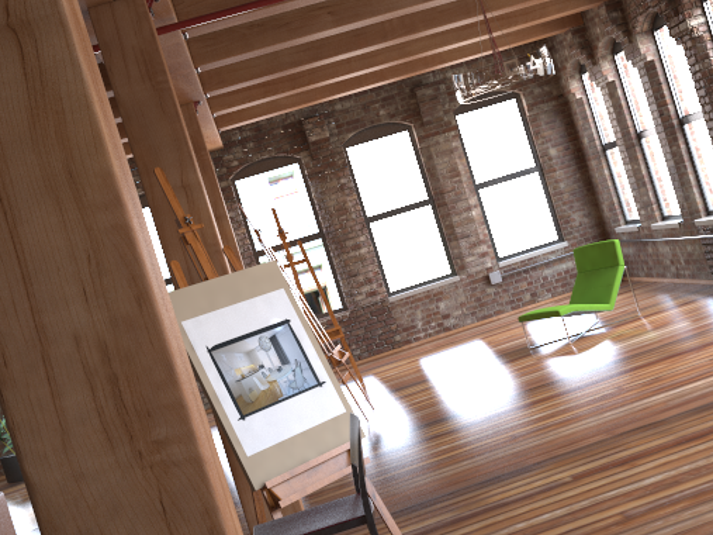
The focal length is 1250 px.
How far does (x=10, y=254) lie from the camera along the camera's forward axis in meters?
2.13

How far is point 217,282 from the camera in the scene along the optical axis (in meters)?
5.79

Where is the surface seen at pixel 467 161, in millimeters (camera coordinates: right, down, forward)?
(1444, -1380, 16095)

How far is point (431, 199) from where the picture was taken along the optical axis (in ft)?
52.7

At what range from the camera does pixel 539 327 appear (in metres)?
13.7

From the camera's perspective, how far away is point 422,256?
16.1 m

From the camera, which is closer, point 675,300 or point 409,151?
point 675,300

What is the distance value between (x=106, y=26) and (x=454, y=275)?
32.9ft

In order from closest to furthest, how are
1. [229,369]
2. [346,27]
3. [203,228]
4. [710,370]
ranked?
[229,369] → [203,228] → [710,370] → [346,27]

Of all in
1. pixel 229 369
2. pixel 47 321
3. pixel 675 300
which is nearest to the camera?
pixel 47 321

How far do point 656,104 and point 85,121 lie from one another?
36.9ft

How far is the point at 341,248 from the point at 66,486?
45.0ft

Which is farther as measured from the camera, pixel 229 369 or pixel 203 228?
pixel 203 228

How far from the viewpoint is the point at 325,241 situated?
52.4ft

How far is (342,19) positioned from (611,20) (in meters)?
4.23

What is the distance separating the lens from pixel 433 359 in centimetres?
1378

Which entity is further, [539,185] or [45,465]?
[539,185]

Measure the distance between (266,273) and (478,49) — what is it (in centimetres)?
861

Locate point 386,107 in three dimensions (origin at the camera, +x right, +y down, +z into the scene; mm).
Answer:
(378, -2035, 15834)

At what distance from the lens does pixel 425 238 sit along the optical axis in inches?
632

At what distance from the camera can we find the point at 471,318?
1596cm

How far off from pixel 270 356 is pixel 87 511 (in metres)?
3.64

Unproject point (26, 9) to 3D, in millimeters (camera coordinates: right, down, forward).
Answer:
(-553, -434, 2129)
